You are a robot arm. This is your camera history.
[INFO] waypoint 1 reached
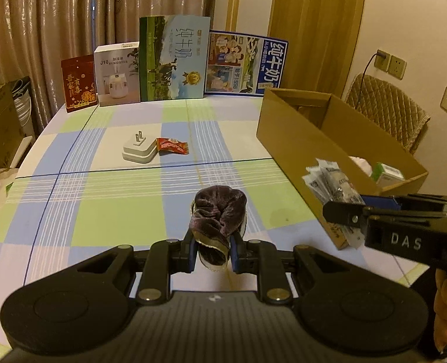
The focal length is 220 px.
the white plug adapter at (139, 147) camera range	40 cm
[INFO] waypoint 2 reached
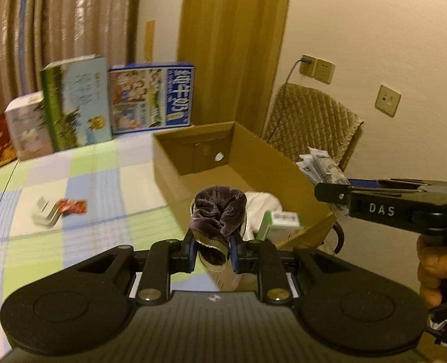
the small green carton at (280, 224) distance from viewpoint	30 cm
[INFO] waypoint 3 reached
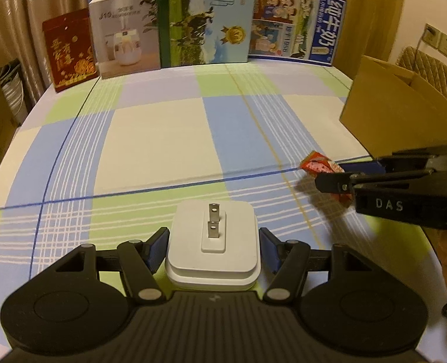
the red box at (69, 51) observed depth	31 cm
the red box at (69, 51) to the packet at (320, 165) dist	49 cm
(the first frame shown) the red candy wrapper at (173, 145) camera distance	43 cm
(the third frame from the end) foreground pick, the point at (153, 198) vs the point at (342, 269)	the point at (342, 269)
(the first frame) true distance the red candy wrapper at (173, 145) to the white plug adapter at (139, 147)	7 cm
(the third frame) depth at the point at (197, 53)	41 cm
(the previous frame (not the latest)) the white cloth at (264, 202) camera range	43 cm
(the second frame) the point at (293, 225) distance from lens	30 cm
